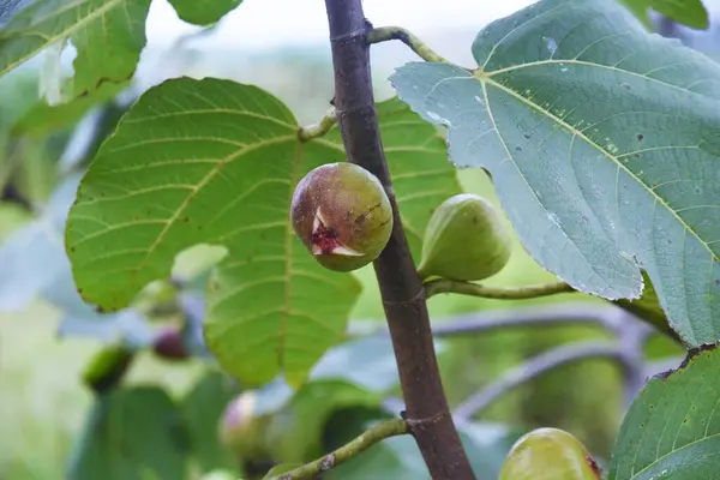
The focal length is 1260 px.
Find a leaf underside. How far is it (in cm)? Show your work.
Pixel: (239, 211)
Opposite edges: (77, 204), (423, 229)
Span in the image = √((423 - 77)² + (229 - 204)²) = 347 px
Physical span ≈ 16.5 cm
Depth = focal length · physical span / span in the image = 1260 · 16.5 / 347 = 59.9 cm
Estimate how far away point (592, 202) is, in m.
0.47
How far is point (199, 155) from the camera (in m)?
0.58
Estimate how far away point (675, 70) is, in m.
0.49
